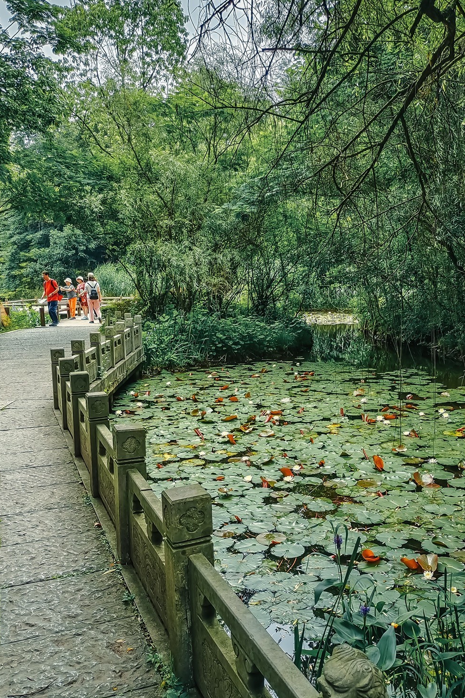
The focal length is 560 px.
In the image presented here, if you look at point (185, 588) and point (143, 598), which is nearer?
point (185, 588)

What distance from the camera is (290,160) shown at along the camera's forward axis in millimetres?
3790

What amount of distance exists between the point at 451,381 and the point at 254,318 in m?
4.65

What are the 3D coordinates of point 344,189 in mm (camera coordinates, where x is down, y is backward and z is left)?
(-816, -2902, -575)

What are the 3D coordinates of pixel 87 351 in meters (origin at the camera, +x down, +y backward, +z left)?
(0.03, -6.33, 1.63)

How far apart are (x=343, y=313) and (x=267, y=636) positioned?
15.8m

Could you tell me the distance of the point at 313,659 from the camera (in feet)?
7.93

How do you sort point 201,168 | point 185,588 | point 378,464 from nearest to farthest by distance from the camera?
point 185,588 → point 378,464 → point 201,168

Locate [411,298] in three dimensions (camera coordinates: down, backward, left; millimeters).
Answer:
(-352, -3948, -1247)

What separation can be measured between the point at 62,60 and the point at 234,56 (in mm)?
18564

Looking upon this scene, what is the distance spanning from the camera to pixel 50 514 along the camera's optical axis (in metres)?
3.79

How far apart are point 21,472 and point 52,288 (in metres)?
14.2

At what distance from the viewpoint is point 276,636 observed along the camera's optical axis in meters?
2.91

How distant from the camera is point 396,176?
5657 mm

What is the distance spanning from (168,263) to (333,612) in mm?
9000

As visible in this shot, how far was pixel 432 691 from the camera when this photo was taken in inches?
66.9

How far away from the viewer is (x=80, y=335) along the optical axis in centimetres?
1521

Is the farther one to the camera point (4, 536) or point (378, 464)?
point (378, 464)

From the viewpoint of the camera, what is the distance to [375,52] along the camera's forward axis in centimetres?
320

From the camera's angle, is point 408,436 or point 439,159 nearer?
point 439,159

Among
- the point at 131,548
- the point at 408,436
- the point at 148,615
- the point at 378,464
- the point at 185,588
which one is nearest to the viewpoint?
the point at 185,588

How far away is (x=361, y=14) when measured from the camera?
8.69ft

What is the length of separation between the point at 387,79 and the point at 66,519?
10.4ft
